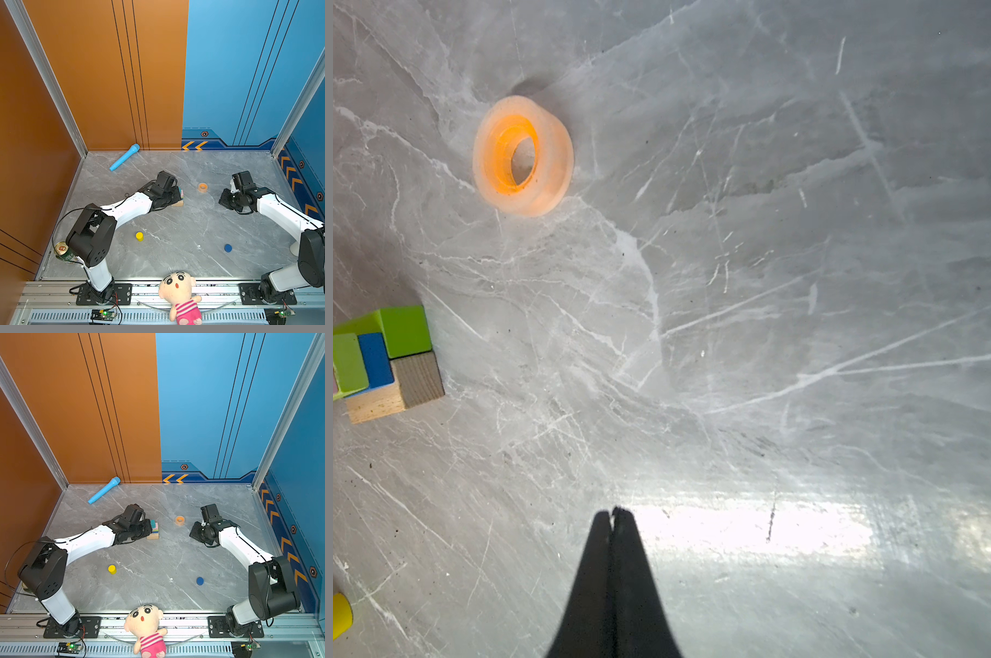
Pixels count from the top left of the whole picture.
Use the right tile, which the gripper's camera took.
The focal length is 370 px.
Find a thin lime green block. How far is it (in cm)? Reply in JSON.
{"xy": [346, 362], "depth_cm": 20.1}
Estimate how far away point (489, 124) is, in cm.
18.6
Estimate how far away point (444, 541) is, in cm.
26.2
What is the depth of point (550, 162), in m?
0.176
